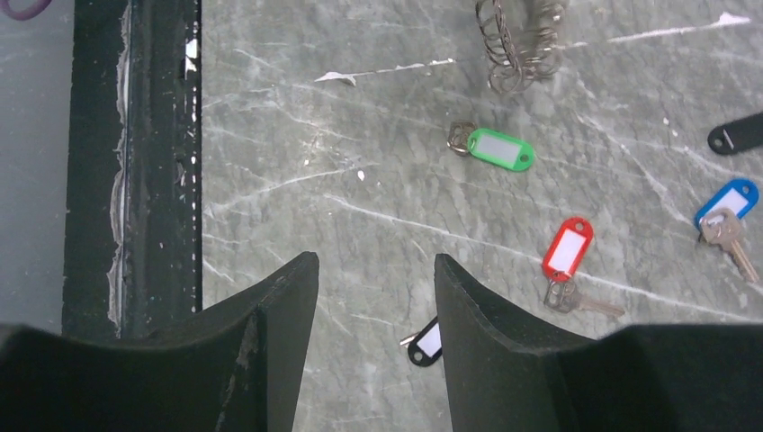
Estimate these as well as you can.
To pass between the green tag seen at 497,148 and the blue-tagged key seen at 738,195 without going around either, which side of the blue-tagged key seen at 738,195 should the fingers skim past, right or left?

left

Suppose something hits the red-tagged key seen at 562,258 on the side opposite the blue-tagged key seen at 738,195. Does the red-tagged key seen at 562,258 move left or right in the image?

right

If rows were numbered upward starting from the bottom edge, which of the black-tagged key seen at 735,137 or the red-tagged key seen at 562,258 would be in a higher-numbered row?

the black-tagged key

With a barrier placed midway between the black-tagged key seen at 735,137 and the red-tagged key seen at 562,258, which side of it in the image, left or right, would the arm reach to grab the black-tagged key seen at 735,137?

right

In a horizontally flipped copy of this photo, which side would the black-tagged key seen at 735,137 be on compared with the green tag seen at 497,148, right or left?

left

